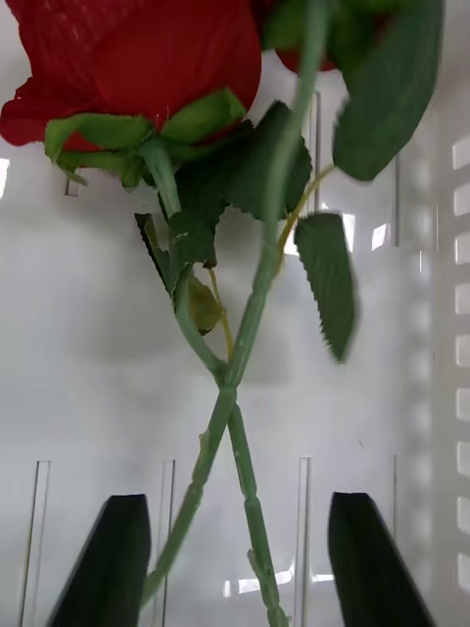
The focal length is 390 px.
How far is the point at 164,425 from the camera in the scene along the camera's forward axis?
161mm

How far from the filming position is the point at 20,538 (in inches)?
5.67

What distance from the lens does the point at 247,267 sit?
0.178 m

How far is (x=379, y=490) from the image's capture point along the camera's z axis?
0.180 metres

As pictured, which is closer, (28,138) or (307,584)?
(28,138)

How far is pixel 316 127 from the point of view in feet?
0.628

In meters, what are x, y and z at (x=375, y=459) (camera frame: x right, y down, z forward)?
(0.069, 0.069, 0.182)

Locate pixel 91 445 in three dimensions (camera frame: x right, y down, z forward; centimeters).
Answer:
(-5.6, 5.2, 15.4)

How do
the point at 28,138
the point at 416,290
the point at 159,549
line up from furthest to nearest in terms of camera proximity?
the point at 416,290
the point at 159,549
the point at 28,138

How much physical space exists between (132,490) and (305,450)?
0.251ft

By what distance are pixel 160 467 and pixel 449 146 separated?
0.208 m

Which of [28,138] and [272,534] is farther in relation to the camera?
[272,534]

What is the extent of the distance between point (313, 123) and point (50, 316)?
154 millimetres

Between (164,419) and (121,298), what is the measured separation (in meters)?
0.054

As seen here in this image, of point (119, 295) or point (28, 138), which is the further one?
point (119, 295)

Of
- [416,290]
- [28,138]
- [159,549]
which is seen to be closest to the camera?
[28,138]

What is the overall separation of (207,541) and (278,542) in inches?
1.26

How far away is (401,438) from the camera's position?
18.5cm

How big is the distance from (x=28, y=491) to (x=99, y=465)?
27 mm

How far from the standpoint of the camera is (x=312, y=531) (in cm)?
17.1

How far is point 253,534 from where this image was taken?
0.167 m

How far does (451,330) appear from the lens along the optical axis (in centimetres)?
18.6

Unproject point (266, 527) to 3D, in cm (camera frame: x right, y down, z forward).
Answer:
(1.6, 9.3, 16.7)
